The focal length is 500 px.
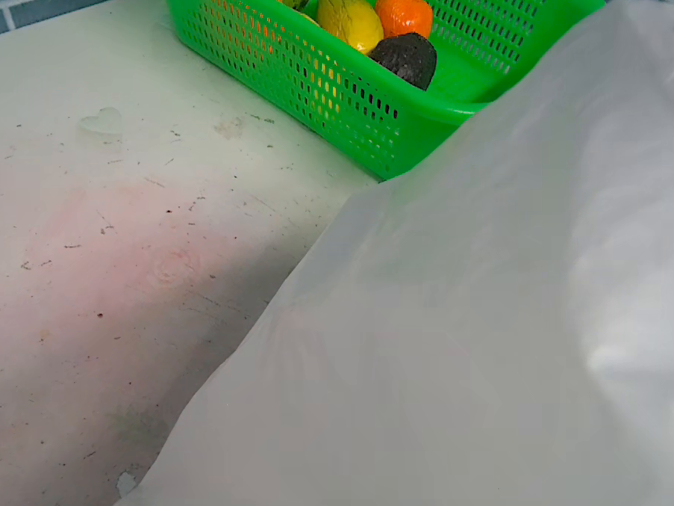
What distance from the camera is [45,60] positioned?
458 mm

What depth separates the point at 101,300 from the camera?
31.5cm

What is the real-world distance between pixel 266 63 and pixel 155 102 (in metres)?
0.099

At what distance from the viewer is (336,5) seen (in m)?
0.484

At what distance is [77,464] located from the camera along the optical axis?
0.820 ft

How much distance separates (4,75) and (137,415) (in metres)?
0.317

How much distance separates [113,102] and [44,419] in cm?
26.3

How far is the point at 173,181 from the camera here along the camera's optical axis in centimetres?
38.9

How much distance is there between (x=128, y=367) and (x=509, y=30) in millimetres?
445

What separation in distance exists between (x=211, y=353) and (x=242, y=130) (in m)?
0.203

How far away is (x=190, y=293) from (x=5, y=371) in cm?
11.2

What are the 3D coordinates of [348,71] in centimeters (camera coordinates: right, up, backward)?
(0.7, 11.0, -36.1)

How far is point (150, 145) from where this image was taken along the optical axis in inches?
16.14

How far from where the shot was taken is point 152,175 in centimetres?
39.0

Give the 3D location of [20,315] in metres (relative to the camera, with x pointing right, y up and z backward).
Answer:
(-0.192, -0.037, -0.300)

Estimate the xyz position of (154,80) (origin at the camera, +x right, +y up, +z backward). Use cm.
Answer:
(-15.9, 13.5, -46.4)

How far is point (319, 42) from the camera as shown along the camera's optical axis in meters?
0.363

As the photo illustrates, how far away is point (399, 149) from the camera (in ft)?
1.265
